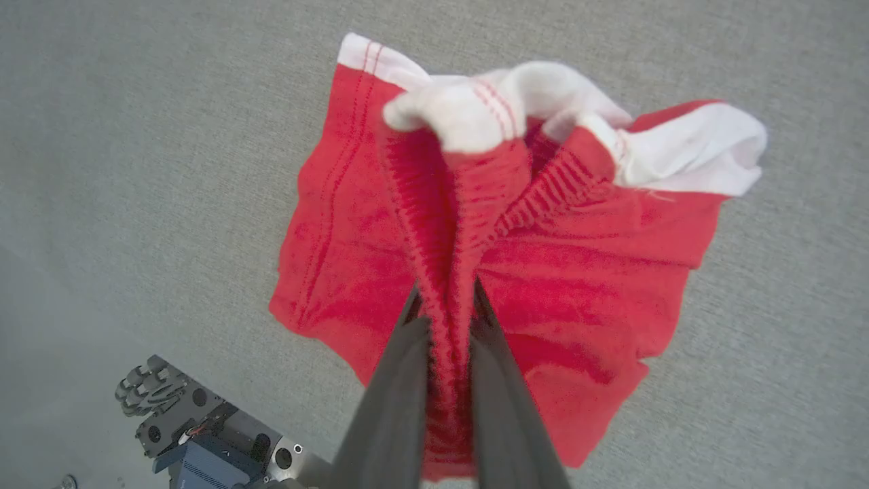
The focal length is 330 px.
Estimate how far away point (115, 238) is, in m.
0.220
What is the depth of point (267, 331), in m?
0.205
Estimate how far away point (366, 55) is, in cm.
17.3
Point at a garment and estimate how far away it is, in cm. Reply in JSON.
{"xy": [584, 240], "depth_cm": 14.5}
